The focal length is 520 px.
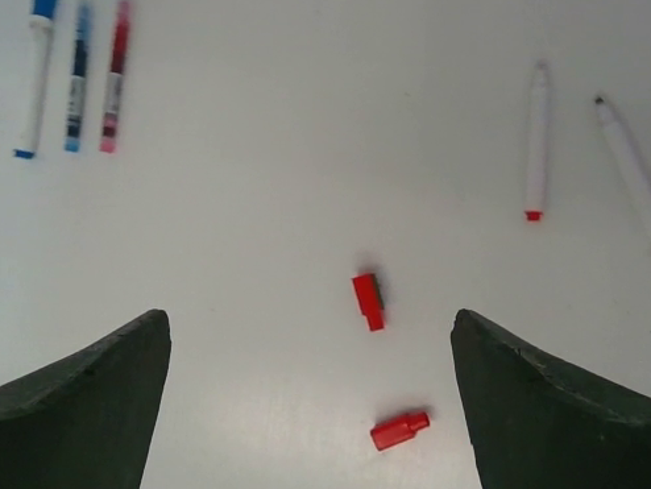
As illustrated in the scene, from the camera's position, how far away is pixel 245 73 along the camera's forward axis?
0.349m

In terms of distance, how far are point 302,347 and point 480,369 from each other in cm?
21.2

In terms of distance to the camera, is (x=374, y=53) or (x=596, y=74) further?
(x=374, y=53)

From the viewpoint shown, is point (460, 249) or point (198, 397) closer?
point (460, 249)

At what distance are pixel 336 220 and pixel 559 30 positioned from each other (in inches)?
6.35

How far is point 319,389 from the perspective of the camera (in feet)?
1.051

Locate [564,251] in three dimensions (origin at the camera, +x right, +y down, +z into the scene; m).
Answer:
(0.127, 0.004, 0.274)

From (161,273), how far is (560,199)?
0.865ft

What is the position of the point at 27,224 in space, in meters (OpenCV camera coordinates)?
(-0.246, -0.016, 0.417)

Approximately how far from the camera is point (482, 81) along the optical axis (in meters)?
0.294

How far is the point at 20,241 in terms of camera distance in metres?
0.419

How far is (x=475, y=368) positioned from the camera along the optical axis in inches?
5.01

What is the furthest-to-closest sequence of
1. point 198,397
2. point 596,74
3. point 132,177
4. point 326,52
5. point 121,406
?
point 132,177
point 198,397
point 326,52
point 596,74
point 121,406

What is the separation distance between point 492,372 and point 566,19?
240 mm

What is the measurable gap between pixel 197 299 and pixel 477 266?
7.41 inches

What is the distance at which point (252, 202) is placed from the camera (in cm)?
34.3

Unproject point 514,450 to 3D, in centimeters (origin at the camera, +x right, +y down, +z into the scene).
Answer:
(3.8, 4.1, 10.3)

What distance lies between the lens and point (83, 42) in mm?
396

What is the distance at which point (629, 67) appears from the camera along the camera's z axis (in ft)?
0.878

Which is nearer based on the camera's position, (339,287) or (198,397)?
(339,287)

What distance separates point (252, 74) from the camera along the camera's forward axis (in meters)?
0.347

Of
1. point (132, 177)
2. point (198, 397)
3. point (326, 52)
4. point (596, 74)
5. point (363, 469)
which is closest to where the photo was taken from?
point (596, 74)

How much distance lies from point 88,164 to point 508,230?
30.9 cm
